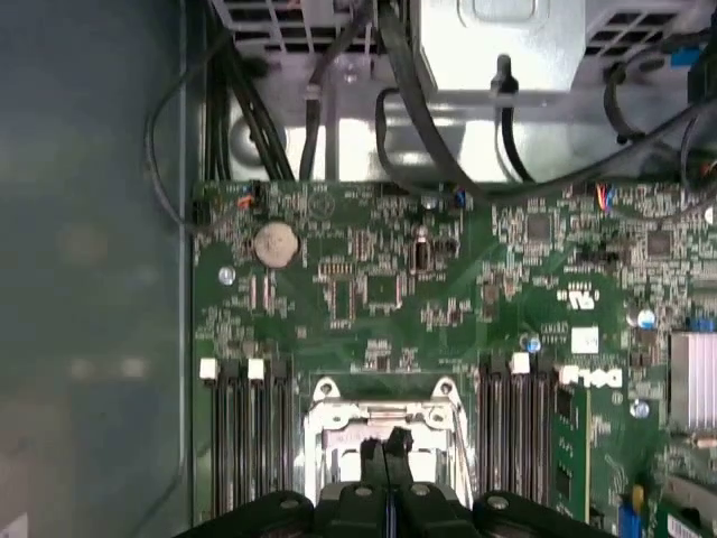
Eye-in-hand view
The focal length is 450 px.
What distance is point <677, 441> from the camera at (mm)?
213 mm

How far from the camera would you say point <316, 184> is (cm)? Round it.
21 cm

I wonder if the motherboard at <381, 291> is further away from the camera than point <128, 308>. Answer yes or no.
yes

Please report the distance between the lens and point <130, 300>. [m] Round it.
0.16 m

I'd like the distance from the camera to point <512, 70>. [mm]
129 mm

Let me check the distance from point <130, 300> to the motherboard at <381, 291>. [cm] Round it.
11 cm

